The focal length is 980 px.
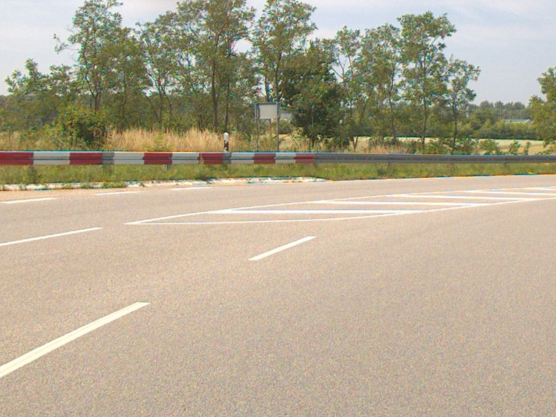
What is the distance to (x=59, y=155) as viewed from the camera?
82.1 ft

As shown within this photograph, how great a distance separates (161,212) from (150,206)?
52.7 inches

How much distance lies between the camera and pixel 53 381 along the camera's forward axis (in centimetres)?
614

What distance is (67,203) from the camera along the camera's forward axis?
65.3ft

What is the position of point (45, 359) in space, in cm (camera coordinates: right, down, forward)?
(-155, 96, 679)

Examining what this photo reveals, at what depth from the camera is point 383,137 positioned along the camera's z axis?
1719 inches

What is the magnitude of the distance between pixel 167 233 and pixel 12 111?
26.2m

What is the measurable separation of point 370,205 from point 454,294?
1238cm

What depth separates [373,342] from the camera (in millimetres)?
7599

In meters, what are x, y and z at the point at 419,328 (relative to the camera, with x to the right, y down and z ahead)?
(1.19, 0.96, 8.25)

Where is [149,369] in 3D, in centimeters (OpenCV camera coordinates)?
(-84, 100, 661)

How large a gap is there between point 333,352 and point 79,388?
6.43 ft

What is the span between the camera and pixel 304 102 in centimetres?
4114

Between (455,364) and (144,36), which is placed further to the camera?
(144,36)

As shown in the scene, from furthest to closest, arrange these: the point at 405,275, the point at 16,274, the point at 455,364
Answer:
the point at 405,275, the point at 16,274, the point at 455,364

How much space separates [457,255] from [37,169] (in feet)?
46.6

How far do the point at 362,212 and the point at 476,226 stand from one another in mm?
2789

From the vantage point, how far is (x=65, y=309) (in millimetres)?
8785

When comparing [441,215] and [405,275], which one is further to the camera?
[441,215]

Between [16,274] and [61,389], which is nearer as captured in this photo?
[61,389]

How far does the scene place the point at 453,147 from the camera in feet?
140

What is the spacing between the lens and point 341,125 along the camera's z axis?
41597 millimetres

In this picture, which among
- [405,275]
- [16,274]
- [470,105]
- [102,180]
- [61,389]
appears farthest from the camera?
[470,105]
